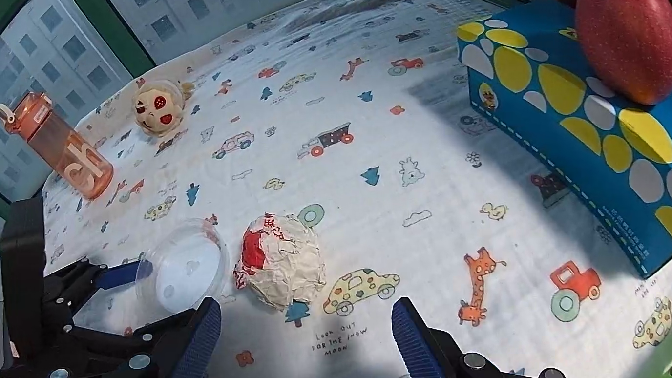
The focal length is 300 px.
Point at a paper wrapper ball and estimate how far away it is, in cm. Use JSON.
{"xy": [281, 262], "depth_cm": 17.3}
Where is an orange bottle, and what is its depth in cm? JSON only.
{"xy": [61, 147], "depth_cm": 33.3}
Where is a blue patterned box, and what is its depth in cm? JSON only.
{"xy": [542, 96], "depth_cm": 13.3}
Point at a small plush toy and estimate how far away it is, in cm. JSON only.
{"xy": [159, 101], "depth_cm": 36.8}
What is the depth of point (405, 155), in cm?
23.1
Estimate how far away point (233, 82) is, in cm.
42.1
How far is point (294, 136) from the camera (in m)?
0.294
